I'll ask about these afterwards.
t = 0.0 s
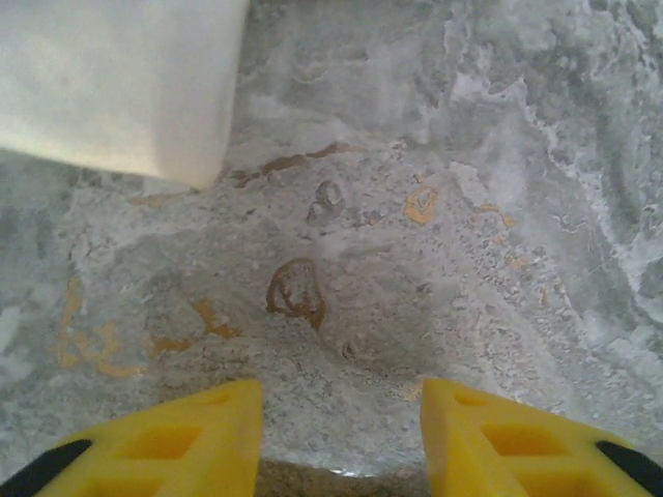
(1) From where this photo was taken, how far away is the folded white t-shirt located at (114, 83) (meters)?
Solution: 0.058
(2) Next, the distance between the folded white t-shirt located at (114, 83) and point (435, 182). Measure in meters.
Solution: 0.064
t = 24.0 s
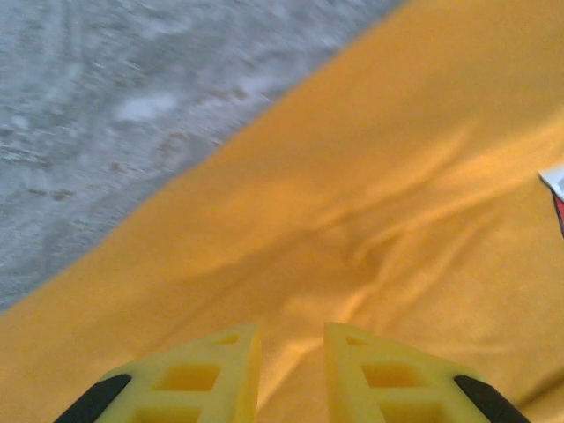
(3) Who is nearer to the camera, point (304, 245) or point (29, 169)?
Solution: point (304, 245)
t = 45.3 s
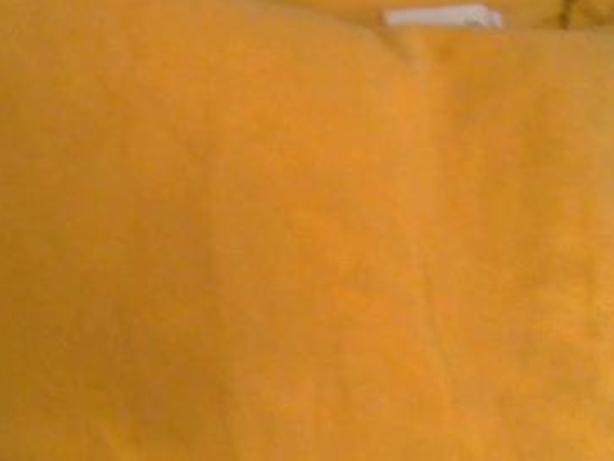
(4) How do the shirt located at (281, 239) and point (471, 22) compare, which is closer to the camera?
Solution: shirt located at (281, 239)
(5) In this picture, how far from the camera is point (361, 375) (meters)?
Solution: 0.142
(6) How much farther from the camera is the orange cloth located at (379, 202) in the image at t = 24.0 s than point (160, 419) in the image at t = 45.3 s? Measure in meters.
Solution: 0.034
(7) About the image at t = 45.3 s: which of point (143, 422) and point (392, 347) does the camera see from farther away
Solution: point (392, 347)
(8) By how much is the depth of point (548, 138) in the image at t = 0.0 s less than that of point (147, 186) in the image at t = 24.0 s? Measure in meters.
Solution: 0.078
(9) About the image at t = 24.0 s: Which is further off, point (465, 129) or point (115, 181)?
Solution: point (115, 181)
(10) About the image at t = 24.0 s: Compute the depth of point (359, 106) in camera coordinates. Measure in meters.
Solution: 0.156
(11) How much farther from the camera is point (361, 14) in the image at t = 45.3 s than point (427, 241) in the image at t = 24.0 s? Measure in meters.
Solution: 0.048
